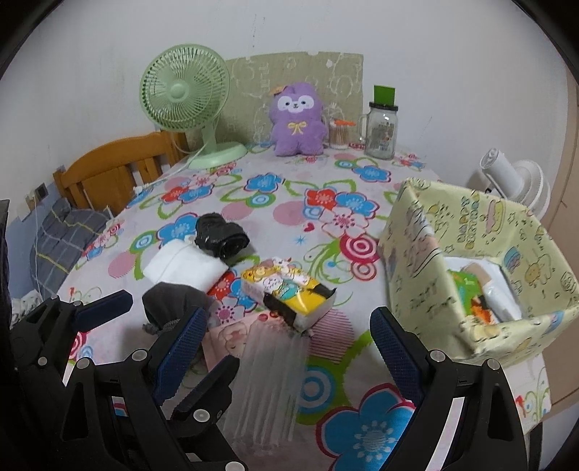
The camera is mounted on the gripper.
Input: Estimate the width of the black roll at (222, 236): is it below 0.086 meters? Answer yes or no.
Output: yes
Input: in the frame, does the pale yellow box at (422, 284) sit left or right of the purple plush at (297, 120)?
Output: right
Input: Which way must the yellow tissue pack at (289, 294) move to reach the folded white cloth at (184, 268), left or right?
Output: left
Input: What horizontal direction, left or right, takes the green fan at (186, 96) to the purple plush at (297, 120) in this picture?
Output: right
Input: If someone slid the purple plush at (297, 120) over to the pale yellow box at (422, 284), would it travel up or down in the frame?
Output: down
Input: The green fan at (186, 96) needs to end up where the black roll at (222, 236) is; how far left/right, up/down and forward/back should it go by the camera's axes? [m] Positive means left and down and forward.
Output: -0.145, +0.304, -0.131
